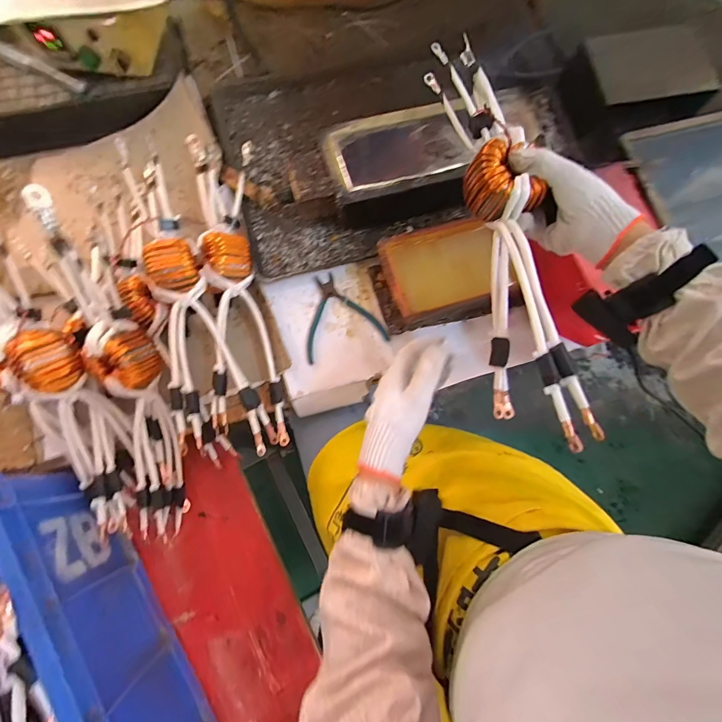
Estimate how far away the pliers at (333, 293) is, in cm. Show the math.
Opposite edges: (314, 277), (389, 341)
Physical size across the view: about 15.2 cm
Apparent size = sqrt((389 - 314)^2 + (341 - 277)^2) = 99 px
Focal length: about 360 px
Depth = focal length * physical size / apparent size = 360 * 15.2 / 99 = 55.3 cm
